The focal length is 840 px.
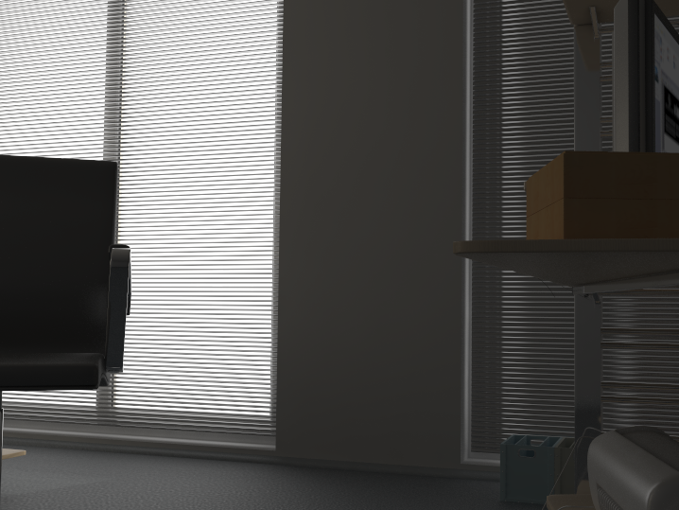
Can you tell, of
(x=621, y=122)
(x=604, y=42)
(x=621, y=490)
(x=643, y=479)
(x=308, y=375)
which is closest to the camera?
(x=643, y=479)

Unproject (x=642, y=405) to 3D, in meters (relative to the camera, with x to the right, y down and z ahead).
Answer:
(1.14, 0.56, 3.08)

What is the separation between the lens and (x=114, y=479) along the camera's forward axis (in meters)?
3.21

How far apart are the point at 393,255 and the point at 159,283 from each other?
3.78 ft

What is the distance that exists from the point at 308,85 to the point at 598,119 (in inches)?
62.5

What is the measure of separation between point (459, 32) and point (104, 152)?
180cm

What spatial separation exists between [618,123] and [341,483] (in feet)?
6.31

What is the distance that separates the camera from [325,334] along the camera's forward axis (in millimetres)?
3500

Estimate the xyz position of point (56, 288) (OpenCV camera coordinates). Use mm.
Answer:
(-712, 84, 2159)

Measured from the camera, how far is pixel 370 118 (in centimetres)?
349

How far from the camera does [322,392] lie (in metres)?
3.49

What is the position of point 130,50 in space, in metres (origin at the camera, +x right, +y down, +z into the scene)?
(-0.99, -0.97, 4.06)

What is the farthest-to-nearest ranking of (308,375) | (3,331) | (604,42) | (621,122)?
(308,375) > (604,42) > (3,331) > (621,122)

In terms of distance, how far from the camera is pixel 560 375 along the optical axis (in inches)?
126

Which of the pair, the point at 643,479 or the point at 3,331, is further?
the point at 3,331

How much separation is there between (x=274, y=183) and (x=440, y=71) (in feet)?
2.86

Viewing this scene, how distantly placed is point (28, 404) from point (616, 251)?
3872 millimetres

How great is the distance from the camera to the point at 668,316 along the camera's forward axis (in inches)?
121

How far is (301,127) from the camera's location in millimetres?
3605

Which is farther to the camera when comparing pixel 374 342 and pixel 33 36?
pixel 33 36

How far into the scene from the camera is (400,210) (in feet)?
11.2

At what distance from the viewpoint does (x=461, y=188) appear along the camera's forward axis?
3325 millimetres
